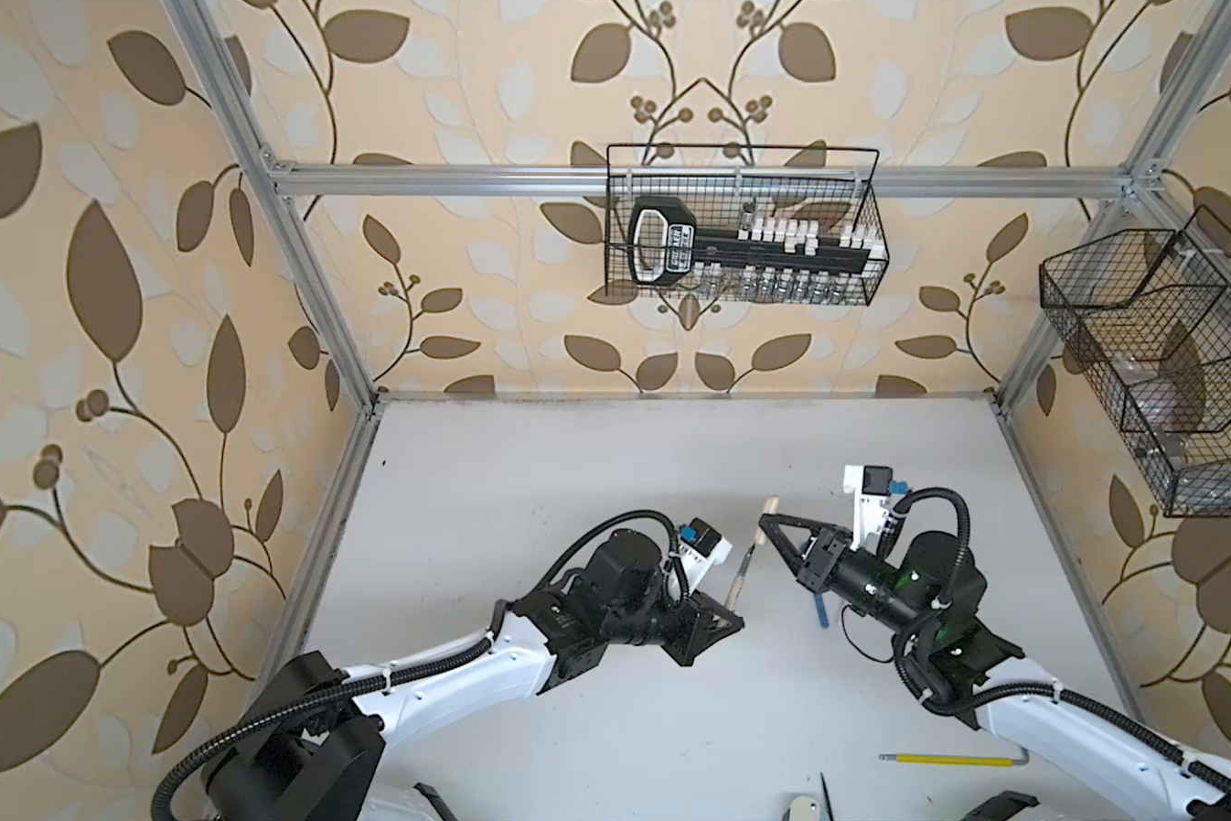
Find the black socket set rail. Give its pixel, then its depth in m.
(771, 257), 0.835 m
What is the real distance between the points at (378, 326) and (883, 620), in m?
0.926
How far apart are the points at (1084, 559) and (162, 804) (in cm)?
118.7
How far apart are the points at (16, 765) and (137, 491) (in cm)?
27.0
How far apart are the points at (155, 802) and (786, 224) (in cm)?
79.8
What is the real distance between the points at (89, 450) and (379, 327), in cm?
54.0
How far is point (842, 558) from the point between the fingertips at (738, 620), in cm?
15.7
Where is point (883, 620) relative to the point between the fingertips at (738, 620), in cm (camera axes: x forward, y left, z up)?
-11.7, -12.9, 2.7
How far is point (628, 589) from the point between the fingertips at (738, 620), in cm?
19.6
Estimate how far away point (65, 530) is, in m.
0.638
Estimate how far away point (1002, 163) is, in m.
0.924
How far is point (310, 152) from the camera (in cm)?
92.5
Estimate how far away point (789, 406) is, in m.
1.214
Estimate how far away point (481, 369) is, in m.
1.210
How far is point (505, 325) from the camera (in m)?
1.136
